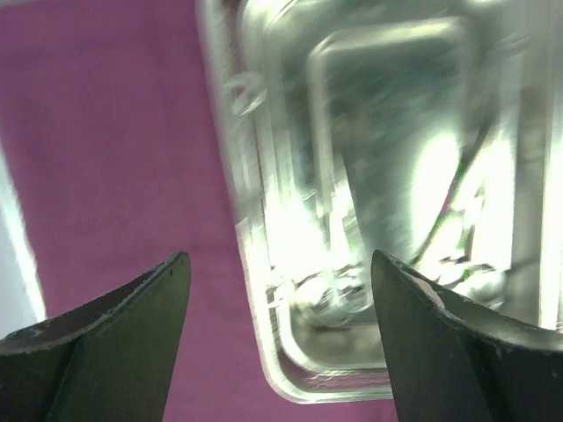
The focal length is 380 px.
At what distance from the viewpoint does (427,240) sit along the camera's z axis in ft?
0.854

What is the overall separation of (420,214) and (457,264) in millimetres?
45

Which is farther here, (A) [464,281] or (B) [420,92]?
(A) [464,281]

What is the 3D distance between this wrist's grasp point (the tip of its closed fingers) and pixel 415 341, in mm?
65

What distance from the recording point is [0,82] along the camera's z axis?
10.71 inches

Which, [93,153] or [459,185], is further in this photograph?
[93,153]

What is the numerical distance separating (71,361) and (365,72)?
22.5cm

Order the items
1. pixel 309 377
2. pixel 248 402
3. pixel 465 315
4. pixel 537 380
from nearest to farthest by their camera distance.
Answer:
pixel 537 380 < pixel 465 315 < pixel 309 377 < pixel 248 402

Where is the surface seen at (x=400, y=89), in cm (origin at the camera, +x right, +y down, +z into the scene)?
(7.5, -7.7, 23.8)

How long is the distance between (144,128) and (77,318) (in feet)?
0.681

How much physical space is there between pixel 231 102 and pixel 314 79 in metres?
0.076

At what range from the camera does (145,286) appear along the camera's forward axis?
10.5cm

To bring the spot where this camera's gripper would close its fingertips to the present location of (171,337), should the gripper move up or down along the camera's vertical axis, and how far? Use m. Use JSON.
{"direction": "down", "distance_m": 0.022}

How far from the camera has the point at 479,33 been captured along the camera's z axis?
0.224 meters

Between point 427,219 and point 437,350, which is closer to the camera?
point 437,350

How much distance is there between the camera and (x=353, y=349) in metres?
0.266

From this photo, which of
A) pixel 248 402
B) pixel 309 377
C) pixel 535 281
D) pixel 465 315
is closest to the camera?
pixel 465 315

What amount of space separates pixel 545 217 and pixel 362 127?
13.2 cm

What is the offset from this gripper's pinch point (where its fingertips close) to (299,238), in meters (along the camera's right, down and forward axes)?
(0.014, 0.000, 0.119)

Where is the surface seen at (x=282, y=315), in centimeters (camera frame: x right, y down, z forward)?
(0.1, 6.1, 22.4)

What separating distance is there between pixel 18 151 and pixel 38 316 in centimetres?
14.0

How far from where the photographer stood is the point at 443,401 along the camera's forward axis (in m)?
0.081

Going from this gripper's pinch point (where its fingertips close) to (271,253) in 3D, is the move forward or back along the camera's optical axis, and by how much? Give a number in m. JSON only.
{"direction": "forward", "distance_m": 0.059}

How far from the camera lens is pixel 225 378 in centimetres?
31.3

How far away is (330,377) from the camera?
0.234 m

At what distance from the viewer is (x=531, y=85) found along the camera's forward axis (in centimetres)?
22.5

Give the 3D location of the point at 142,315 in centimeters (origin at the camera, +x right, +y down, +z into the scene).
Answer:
(-3.6, 2.7, 9.8)
